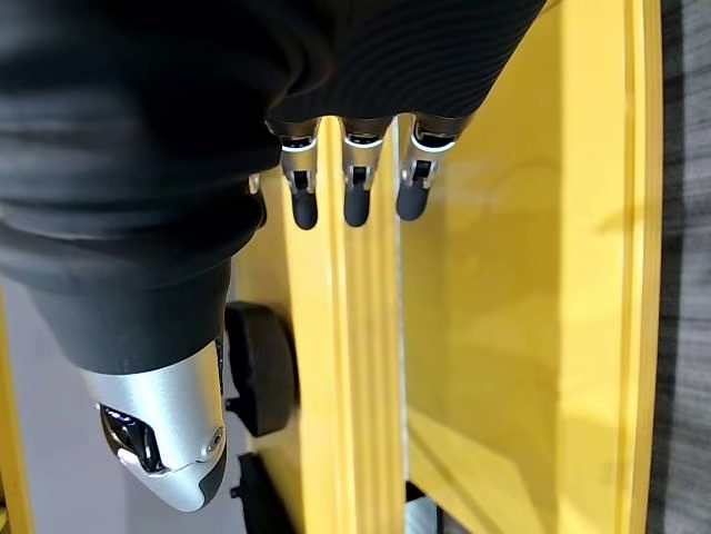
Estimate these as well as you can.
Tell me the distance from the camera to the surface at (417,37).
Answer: ~6.1cm.
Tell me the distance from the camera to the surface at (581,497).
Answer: ~40.1cm.
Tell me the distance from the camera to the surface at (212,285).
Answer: ~7.2cm.
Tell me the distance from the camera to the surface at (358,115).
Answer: ~8.5cm.
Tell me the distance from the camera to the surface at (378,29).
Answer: ~5.8cm.
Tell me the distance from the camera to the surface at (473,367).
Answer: ~52.8cm.
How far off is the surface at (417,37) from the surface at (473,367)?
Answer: ~53.1cm.
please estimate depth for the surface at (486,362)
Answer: ~50.7cm.
